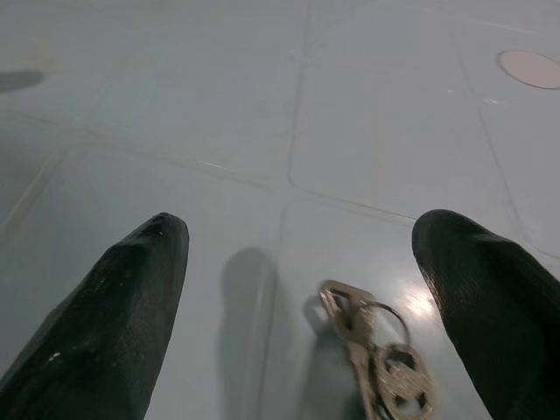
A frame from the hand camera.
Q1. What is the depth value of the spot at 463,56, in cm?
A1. It's roughly 25.9 centimetres from the lens.

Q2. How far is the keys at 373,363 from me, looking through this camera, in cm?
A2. Around 11.8 centimetres.

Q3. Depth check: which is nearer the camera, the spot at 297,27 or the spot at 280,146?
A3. Going with the spot at 280,146.

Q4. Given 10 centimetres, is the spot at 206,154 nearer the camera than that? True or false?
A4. false

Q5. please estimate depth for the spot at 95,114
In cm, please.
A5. Looks like 18.6 centimetres.

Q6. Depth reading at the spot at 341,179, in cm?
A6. 17.4 centimetres.

